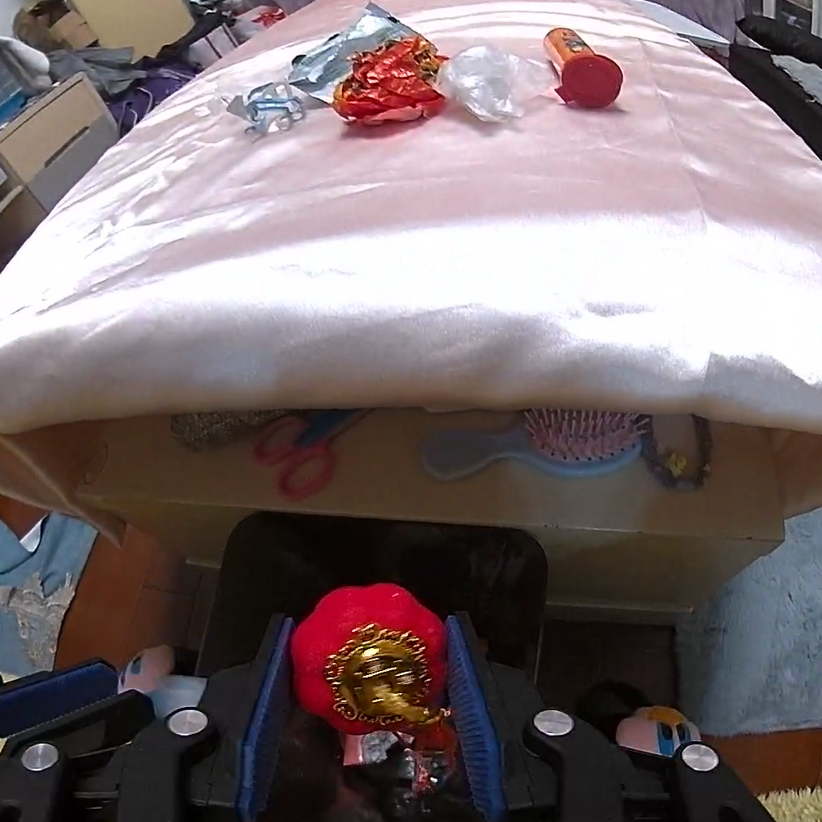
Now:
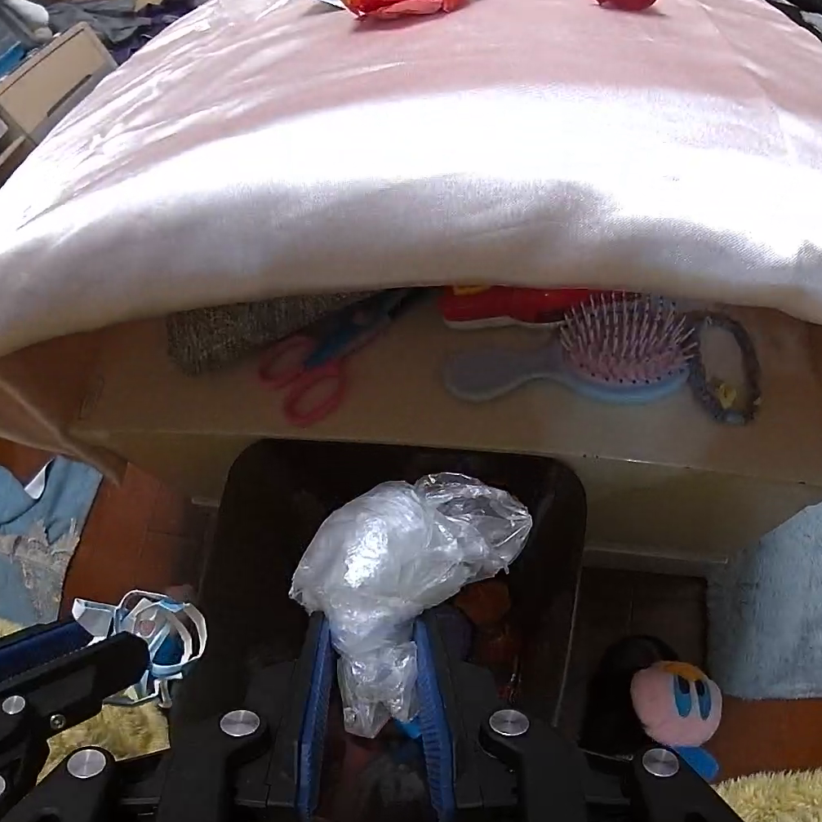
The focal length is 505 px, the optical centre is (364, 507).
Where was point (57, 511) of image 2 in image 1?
[53, 564]
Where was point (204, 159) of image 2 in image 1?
[214, 277]
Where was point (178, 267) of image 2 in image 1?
[195, 377]
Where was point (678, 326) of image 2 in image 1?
hidden
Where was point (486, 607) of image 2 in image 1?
hidden
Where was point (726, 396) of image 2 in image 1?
[677, 465]
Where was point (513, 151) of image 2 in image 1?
[473, 292]
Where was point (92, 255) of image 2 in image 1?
[116, 355]
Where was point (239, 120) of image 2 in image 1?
[243, 236]
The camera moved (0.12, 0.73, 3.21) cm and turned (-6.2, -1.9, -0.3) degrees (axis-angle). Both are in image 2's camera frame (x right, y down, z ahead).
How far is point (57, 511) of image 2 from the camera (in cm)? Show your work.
In image 1: (53, 564)
Lens distortion: too large to triangulate
Estimated depth ≈ 64.8 cm
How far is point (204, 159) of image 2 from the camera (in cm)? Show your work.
In image 1: (214, 277)
Lens distortion: too large to triangulate
Estimated depth ≈ 12.4 cm
